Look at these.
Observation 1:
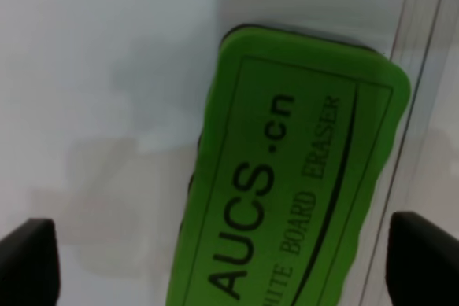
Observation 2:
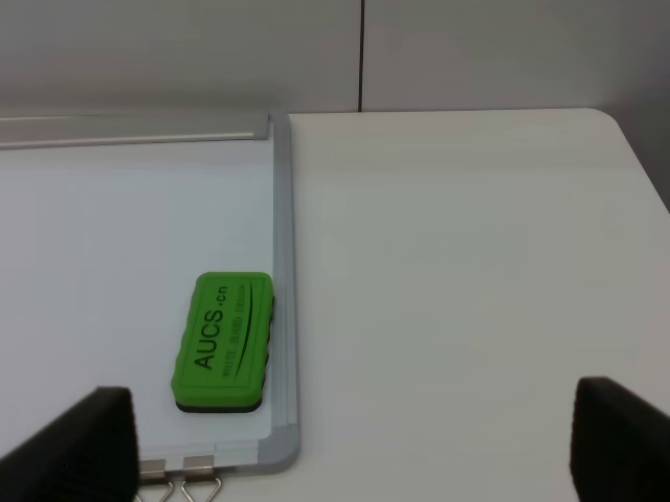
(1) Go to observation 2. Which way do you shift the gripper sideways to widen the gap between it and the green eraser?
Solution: Right.
